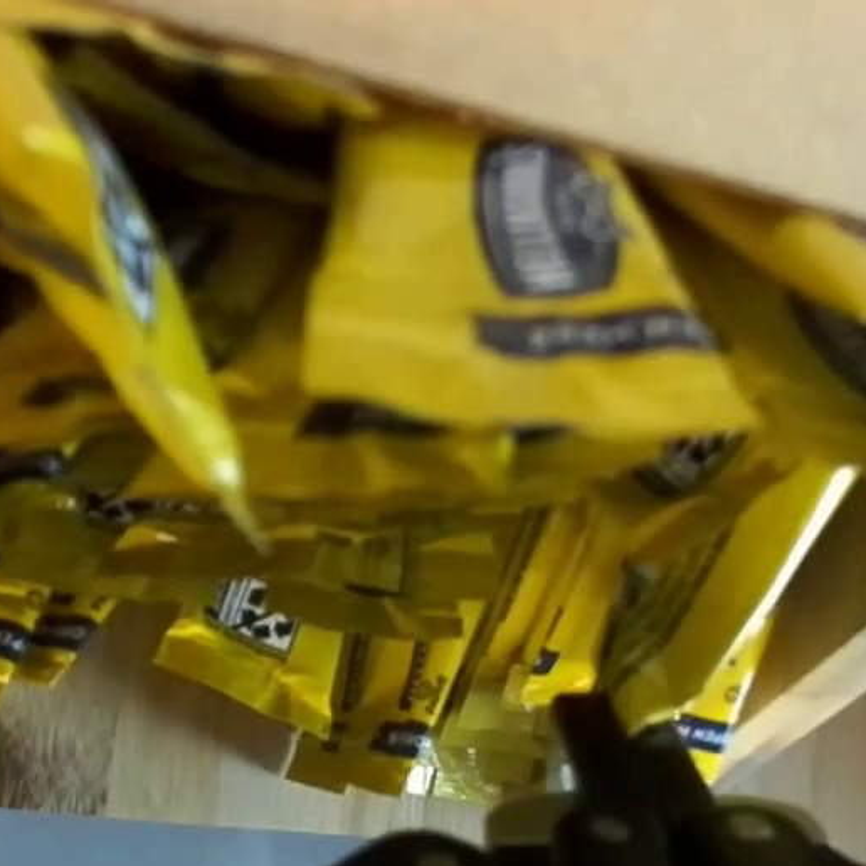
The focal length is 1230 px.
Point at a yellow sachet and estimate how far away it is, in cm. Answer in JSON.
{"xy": [500, 305], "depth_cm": 8.9}
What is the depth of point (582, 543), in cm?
20.7
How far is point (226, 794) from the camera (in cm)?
24.5
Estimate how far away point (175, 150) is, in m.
0.110
